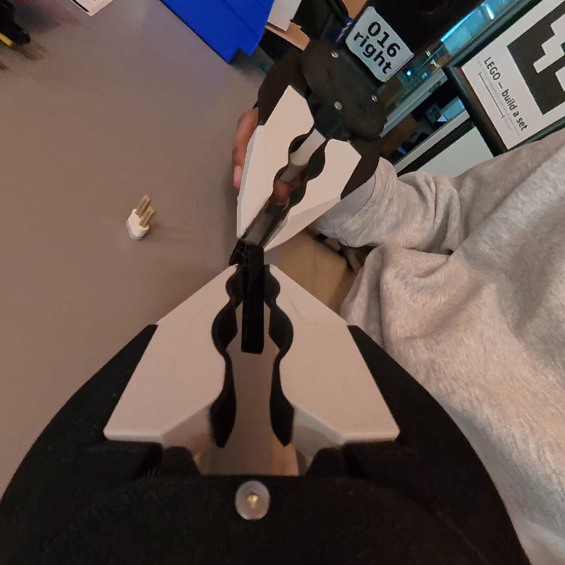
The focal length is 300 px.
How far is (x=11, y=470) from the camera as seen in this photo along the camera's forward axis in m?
0.095

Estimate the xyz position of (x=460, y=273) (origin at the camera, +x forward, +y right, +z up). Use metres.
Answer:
(0.319, 0.178, 0.008)

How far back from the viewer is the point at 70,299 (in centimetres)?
13.6

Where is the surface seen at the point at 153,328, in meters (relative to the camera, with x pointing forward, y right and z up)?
(0.090, -0.041, -0.015)

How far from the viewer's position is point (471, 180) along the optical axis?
387 millimetres

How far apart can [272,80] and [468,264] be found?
0.869 feet

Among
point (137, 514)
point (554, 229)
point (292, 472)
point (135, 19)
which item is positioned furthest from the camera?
point (135, 19)

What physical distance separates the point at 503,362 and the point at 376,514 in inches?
9.08

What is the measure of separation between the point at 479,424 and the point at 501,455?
0.76 inches

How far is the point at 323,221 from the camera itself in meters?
0.354

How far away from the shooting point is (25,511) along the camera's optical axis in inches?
1.80

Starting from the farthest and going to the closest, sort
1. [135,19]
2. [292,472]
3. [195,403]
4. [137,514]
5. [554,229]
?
1. [135,19]
2. [554,229]
3. [292,472]
4. [195,403]
5. [137,514]

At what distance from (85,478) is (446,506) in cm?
6.7

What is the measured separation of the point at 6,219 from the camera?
0.133 meters

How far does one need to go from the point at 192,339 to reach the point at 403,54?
8.72 inches

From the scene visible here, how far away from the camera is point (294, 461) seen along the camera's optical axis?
207 mm

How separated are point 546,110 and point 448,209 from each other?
457mm

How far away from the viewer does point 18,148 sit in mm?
155

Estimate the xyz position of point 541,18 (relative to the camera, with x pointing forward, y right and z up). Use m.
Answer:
(0.588, 0.446, 0.458)

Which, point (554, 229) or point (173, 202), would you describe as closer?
point (173, 202)

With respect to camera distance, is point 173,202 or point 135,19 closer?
point 173,202

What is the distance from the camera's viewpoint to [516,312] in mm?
262

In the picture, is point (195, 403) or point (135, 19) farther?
point (135, 19)
